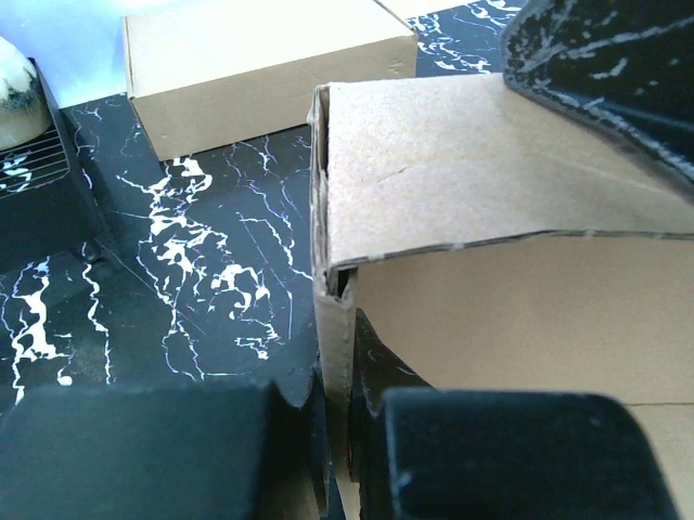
Q: Compute the depth of the spot at x=658, y=23 in camera coordinates. Measure in m. Answer in JSON.
A: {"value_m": 0.057}
Q: How far is the spot at x=158, y=170 located from the spot at x=512, y=126? Measure in m. Answer in JSON.
A: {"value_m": 0.363}
Q: what is distance of the spot at x=234, y=76 to the camera
Measure in m. Answer in JSON.
A: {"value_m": 0.354}
Q: So which is further, the spot at x=633, y=42 or the spot at x=164, y=157? Answer in JSON.
A: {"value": "spot at x=164, y=157"}
Q: Which sits closer to the camera, the spot at x=128, y=249 or the spot at x=158, y=170, in this frame? Answer in JSON.
A: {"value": "spot at x=128, y=249"}
